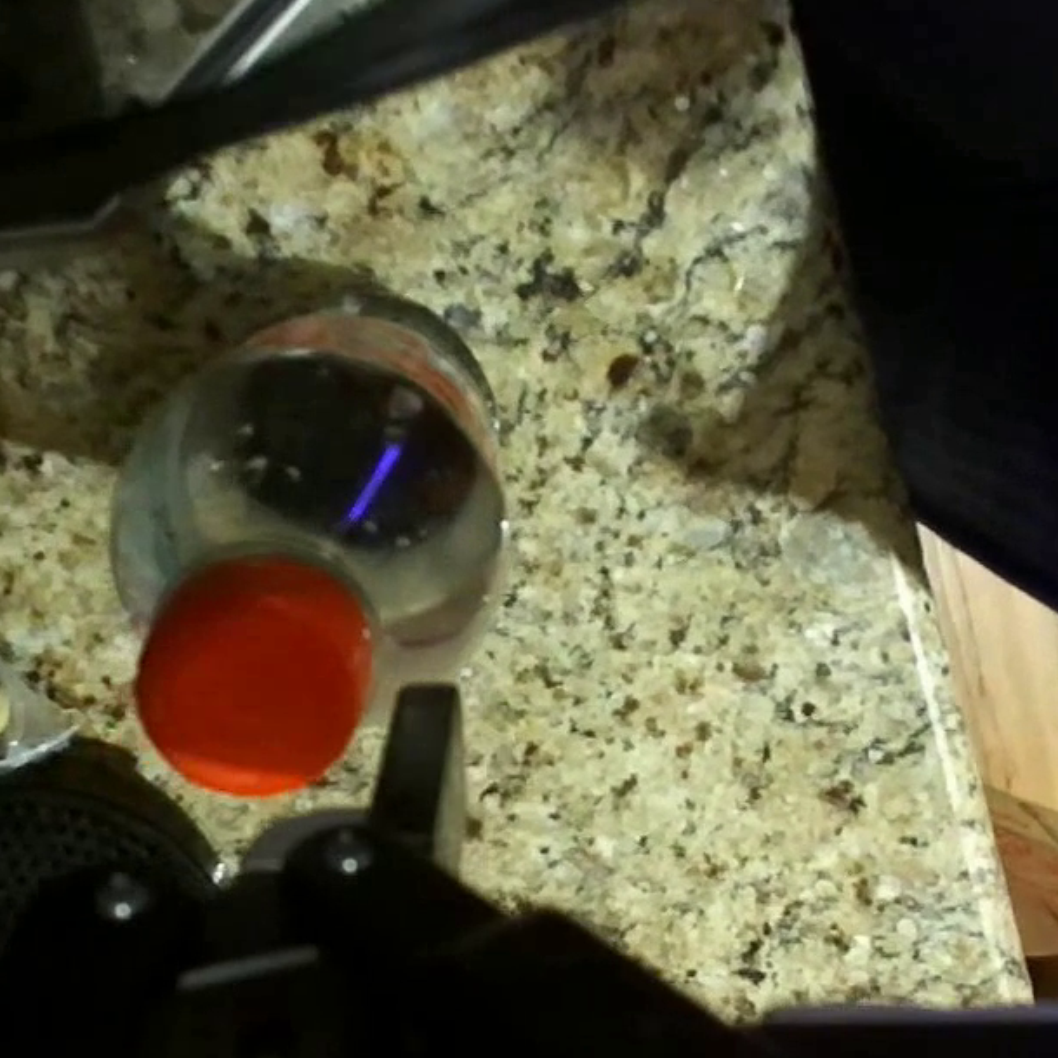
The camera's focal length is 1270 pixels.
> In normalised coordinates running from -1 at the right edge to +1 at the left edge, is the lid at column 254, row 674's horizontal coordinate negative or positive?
Positive
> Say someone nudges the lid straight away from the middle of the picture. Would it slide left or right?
Left
